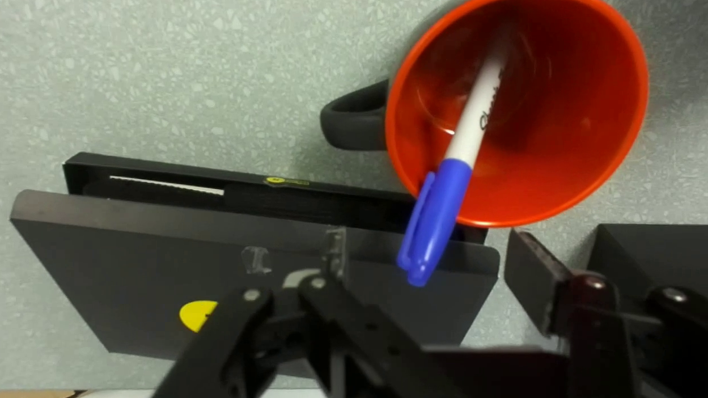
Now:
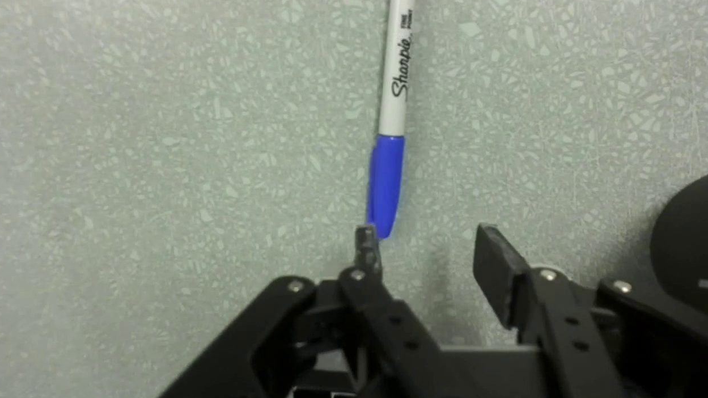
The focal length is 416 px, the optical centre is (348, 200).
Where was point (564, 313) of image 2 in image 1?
on the gripper
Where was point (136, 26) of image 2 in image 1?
out of view
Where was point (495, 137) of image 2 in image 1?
out of view
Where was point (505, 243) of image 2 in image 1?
on the gripper
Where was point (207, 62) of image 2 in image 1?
out of view
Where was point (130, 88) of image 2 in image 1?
out of view
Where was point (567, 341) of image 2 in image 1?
on the gripper
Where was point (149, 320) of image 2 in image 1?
out of view
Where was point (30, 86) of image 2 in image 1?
out of view
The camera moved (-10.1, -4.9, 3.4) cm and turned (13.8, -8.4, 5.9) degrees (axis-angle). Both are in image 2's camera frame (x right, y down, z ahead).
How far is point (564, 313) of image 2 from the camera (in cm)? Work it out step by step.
Match in image 1: it moves with the camera, so can't triangulate
Estimated depth ~ 9.8 cm
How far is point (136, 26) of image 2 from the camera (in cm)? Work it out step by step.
Match in image 1: out of view, so can't triangulate
Estimated depth ~ 21.0 cm
